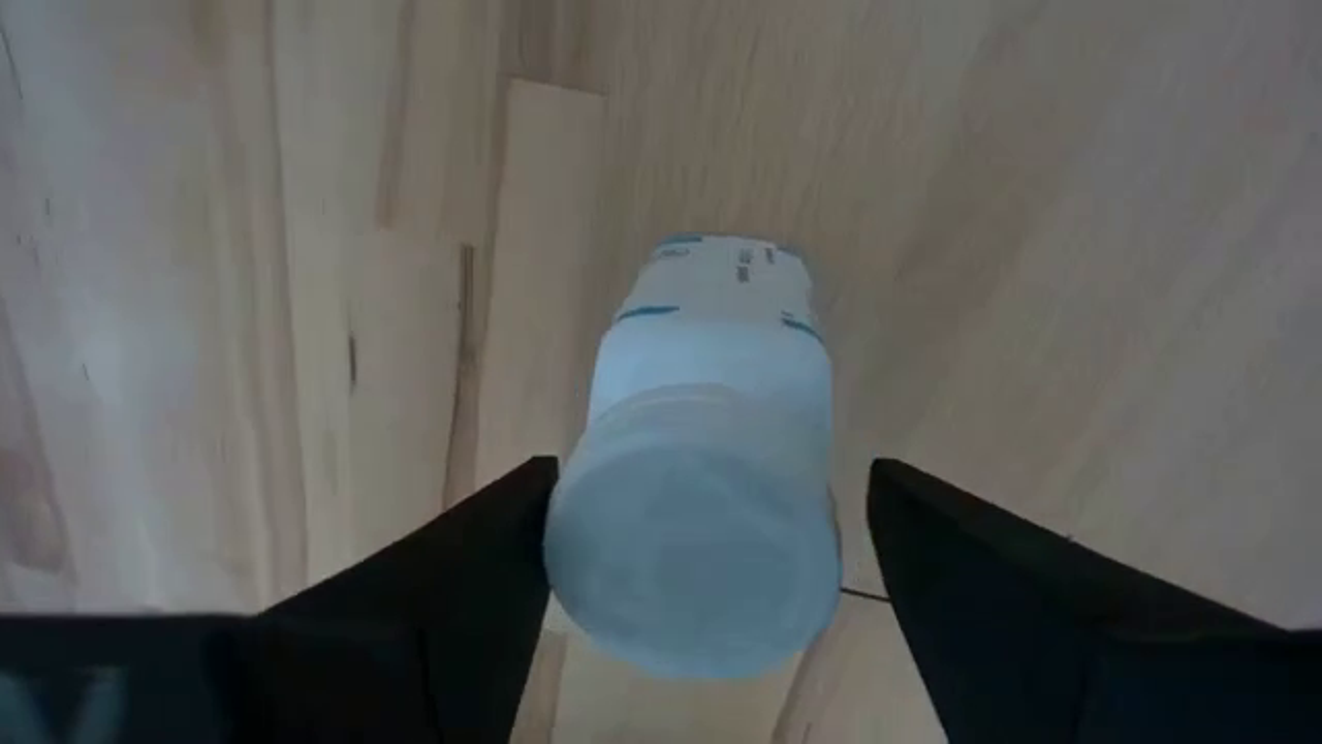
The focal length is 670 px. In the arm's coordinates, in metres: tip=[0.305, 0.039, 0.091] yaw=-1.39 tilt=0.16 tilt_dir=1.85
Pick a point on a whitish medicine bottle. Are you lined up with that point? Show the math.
Whitish medicine bottle: at (703, 497)
Spot straight below the gripper: (727, 494)
Offset right in the picture ≈ -0.002 m
Offset up in the picture ≈ 0.011 m
Picture right, in the arm's axes = (cos(yaw), sin(yaw)) = (cos(-1.39), sin(-1.39)) = (0.180, -0.984)
Picture up, in the arm's axes = (-sin(yaw), cos(yaw)) = (0.984, 0.180)
Move = offset right × picture right + offset up × picture up = -0.002 × (0.180, -0.984) + 0.011 × (0.984, 0.180) = (0.010, 0.004) m
New position = tip + move = (0.305, 0.039) + (0.010, 0.004) = (0.315, 0.043) m
Length of the move = √(0.010² + 0.004²) = 0.011 m
Lined up (within 0.02 m)? 0.011 < 0.02, so yes
